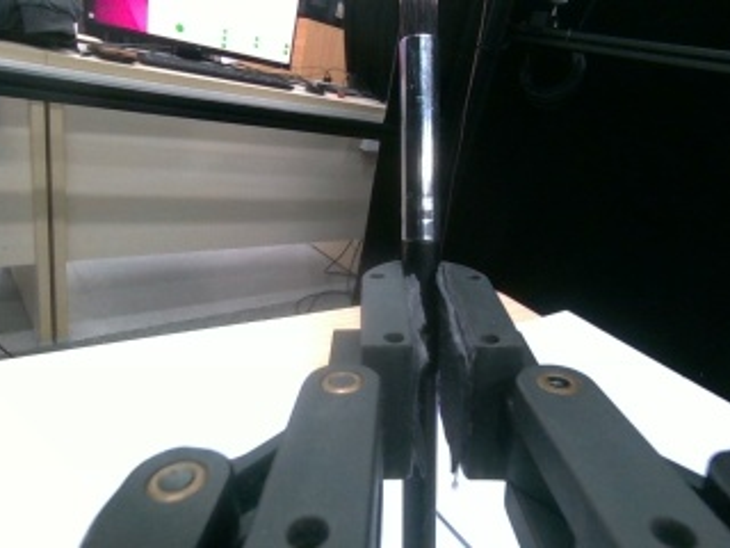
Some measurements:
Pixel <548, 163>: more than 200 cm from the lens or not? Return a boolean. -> false
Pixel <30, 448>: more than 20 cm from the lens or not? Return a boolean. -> true
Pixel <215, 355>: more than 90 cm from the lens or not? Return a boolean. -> false
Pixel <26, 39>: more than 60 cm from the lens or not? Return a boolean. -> true
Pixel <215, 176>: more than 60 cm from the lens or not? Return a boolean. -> true
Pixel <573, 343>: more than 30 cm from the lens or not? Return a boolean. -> true
